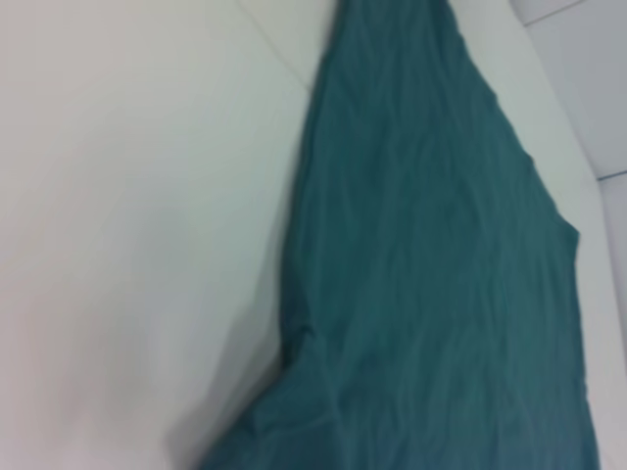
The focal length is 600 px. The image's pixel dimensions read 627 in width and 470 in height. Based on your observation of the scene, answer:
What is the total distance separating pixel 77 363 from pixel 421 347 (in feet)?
0.771

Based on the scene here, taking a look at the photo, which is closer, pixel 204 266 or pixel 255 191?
pixel 204 266

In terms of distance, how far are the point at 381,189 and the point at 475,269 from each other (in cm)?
14.7

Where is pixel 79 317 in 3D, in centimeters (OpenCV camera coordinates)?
(-7.2, 2.5, 19.2)

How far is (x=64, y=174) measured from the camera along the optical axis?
200 millimetres

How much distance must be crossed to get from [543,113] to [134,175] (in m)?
0.772

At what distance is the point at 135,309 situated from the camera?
210 millimetres

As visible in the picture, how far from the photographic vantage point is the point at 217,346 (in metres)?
0.238

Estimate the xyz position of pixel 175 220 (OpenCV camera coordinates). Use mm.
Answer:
(-52, -7, 235)

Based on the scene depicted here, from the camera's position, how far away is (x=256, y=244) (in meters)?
0.272

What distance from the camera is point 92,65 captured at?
221 mm

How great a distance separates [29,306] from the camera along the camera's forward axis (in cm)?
17.9

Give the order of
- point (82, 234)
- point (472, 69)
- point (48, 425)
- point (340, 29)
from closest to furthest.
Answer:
point (48, 425), point (82, 234), point (340, 29), point (472, 69)

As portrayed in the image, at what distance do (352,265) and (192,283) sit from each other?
0.116 m

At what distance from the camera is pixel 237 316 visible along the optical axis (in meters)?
0.251

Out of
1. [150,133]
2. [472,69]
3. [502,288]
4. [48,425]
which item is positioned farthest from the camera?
[472,69]

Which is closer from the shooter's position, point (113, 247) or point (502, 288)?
point (113, 247)

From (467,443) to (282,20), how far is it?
0.287 m

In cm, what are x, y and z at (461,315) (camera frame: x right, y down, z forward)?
(11.3, 5.6, 43.9)

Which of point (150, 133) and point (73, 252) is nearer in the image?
point (73, 252)

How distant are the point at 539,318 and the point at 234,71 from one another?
43.2 cm

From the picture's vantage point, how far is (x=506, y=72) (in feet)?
2.450

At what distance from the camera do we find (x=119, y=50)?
23.4 cm
